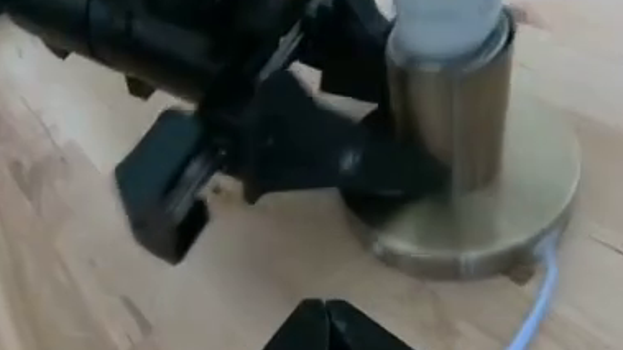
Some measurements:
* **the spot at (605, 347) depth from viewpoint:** 7in.
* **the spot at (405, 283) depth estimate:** 8in.
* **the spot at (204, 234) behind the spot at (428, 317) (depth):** 2in.
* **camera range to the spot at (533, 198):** 8in.
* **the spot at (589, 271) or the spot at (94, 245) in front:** The spot at (589, 271).
